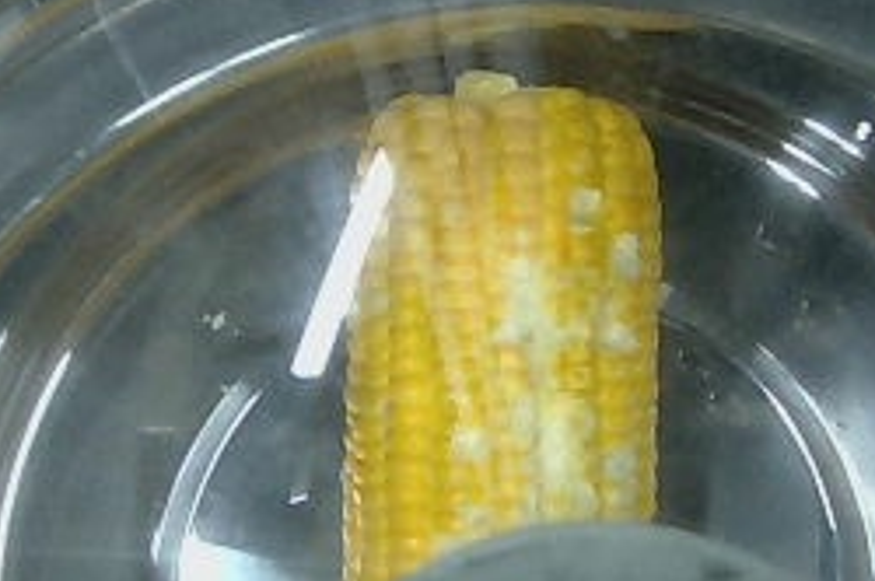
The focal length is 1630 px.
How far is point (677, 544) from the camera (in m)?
0.169
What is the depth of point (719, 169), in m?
0.279
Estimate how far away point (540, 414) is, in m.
0.246
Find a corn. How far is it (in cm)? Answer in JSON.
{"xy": [509, 288], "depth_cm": 24.7}
